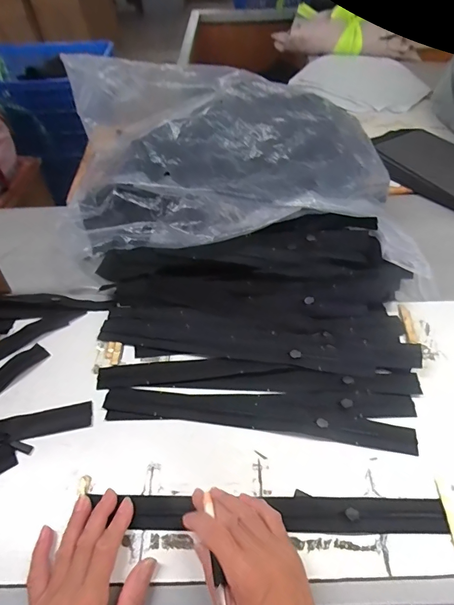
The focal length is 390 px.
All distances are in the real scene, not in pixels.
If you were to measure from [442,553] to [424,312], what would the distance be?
28.9cm

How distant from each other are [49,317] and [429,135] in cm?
81.7

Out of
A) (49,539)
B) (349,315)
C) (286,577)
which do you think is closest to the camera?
(286,577)

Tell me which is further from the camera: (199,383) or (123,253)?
(123,253)

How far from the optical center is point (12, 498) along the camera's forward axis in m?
0.407

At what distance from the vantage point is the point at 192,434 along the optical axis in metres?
0.441

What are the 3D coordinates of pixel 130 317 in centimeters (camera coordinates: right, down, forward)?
(-13.4, 2.0, 54.1)

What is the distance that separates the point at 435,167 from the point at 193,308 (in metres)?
0.660

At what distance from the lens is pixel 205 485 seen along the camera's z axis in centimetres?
40.4

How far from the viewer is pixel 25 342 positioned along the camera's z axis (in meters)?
0.523

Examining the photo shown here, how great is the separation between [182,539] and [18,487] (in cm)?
18.4

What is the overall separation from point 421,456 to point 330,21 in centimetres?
118.8

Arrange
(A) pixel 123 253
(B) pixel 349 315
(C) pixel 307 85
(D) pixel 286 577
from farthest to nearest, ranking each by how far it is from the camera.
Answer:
(C) pixel 307 85 > (A) pixel 123 253 > (B) pixel 349 315 > (D) pixel 286 577

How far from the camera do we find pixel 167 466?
42.0 centimetres

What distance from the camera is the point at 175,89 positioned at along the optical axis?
2.058ft

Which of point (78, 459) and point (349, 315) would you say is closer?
point (78, 459)

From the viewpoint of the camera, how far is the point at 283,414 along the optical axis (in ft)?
1.476

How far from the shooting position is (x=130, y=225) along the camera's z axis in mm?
557

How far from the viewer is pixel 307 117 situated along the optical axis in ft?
1.953

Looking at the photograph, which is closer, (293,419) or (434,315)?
(293,419)

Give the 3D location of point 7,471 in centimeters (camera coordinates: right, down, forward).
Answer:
(-23.6, 18.1, 42.1)

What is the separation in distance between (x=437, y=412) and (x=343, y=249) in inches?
9.49

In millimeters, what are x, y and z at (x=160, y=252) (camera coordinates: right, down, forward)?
(-98, -73, 572)
